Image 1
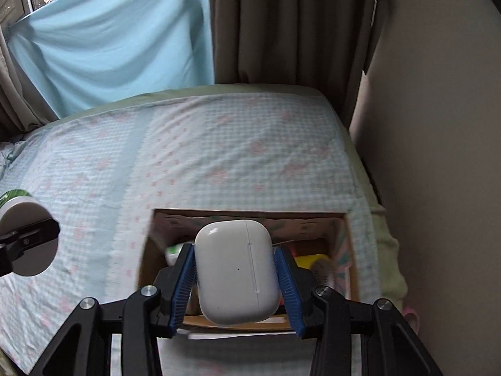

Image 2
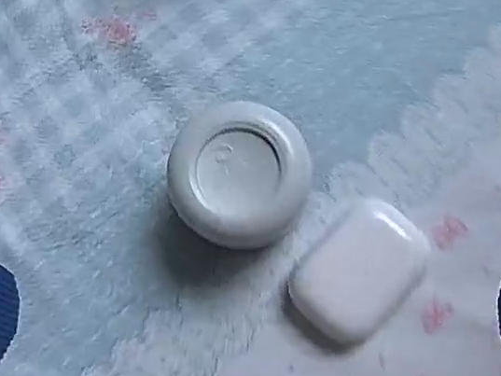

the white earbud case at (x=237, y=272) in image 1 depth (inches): 4.0
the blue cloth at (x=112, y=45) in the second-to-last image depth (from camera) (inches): 27.4
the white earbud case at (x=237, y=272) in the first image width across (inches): 1.6
